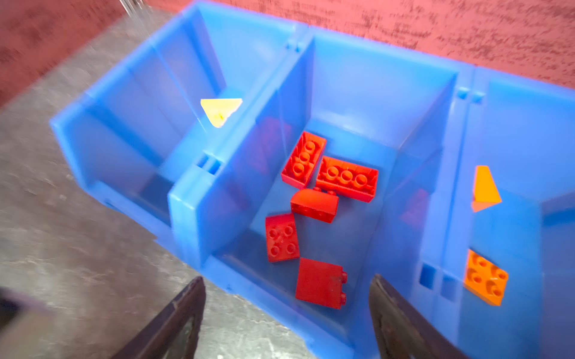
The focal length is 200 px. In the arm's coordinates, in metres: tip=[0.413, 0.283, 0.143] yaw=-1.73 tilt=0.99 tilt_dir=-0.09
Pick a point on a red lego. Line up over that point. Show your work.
Red lego: pixel (322, 277)
Spot straight below the gripper: (292, 293)
Gap right in the picture ~ 0.027 m
Gap up in the picture ~ 0.011 m
Picture right, in the arm's axes = (cos(yaw), sin(yaw)) = (cos(-1.73), sin(-1.73)) = (-0.159, -0.987)
Picture up, in the arm's axes = (-sin(yaw), cos(yaw)) = (0.987, -0.159)
Move = gap right * picture right + gap up * picture up = 0.027 * (-0.159, -0.987) + 0.011 * (0.987, -0.159) = (0.007, -0.028) m
New position = tip + move = (0.413, 0.283) + (0.007, -0.028) = (0.420, 0.255) m
Length of the move = sqrt(0.007**2 + (-0.028)**2) = 0.029 m
Lined up before moving (within 0.02 m)? 0.029 >= 0.02, so no
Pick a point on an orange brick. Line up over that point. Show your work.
Orange brick: pixel (486, 277)
Spot straight below the gripper: (292, 293)
Gap right in the picture ~ 0.177 m
Gap up in the picture ~ 0.010 m
Picture right, in the arm's axes = (cos(yaw), sin(yaw)) = (cos(-1.73), sin(-1.73)) = (-0.159, -0.987)
Picture up, in the arm's axes = (-sin(yaw), cos(yaw)) = (0.987, -0.159)
Move = gap right * picture right + gap up * picture up = 0.177 * (-0.159, -0.987) + 0.010 * (0.987, -0.159) = (-0.018, -0.176) m
New position = tip + move = (0.413, 0.283) + (-0.018, -0.176) = (0.395, 0.107) m
Length of the move = sqrt((-0.018)**2 + (-0.176)**2) = 0.177 m
Lined up before moving (within 0.02 m)? 0.177 >= 0.02, so no
